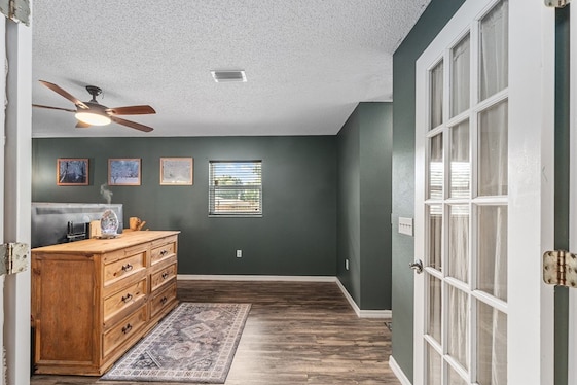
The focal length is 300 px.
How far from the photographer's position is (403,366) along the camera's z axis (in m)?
2.07

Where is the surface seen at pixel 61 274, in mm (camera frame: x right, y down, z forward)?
(-1625, 585, 2062)

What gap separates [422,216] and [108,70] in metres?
2.71

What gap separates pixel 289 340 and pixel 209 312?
113 cm

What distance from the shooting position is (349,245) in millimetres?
4127

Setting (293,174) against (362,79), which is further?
(293,174)

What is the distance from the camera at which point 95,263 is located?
2093 mm

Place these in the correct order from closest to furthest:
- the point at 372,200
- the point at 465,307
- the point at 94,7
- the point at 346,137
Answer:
1. the point at 465,307
2. the point at 94,7
3. the point at 372,200
4. the point at 346,137

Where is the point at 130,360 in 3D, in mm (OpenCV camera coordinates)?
(-1250, 1325, 2270)

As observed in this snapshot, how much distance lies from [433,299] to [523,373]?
2.02ft

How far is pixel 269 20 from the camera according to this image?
187cm

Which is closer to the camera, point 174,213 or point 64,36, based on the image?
point 64,36

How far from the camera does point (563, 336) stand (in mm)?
833

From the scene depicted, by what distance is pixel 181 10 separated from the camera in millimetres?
1768

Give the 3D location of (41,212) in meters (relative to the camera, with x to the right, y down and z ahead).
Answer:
(-1.90, 0.16, 2.23)

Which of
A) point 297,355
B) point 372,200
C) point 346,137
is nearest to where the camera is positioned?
point 297,355

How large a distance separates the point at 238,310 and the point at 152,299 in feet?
3.20

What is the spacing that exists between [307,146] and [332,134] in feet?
1.52

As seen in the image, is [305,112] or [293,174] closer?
[305,112]

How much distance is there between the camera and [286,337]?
2.76 metres

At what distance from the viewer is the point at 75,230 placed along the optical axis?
255cm

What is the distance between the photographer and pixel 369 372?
86.7 inches

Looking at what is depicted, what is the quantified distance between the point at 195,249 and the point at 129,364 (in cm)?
276
